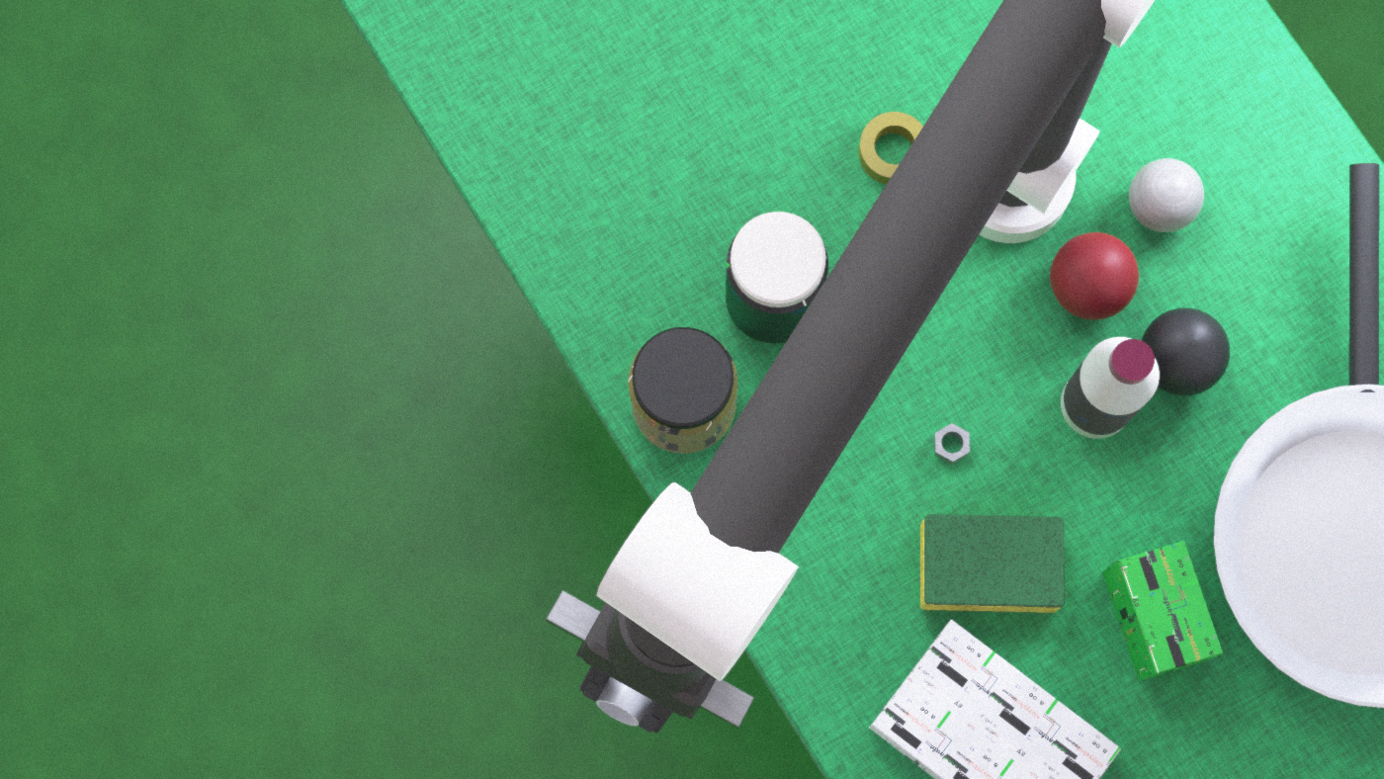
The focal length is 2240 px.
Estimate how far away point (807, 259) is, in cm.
161.7
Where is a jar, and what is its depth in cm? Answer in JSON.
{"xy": [773, 275], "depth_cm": 161.4}
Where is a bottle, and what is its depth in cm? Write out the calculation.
Position in the image: (1109, 387)
Edge pixels: (1082, 361), (1137, 411)
Span in pixels = √((1137 − 1082)² + (411 − 361)²) = 74 px
True span ≈ 5.3 cm
Distance from the camera = focal length × true span ÷ span in pixels = 2240 × 5.3 ÷ 74 = 160.4 cm
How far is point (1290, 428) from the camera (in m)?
1.69
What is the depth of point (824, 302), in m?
1.17
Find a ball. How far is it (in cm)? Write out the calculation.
Position in the image: (1187, 350)
Edge pixels: (1173, 309), (1203, 390)
Span in pixels = √((1203 − 1173)² + (390 − 309)²) = 86 px
True span ≈ 6.4 cm
Distance from the camera = focal length × true span ÷ span in pixels = 2240 × 6.4 ÷ 86 = 166.7 cm
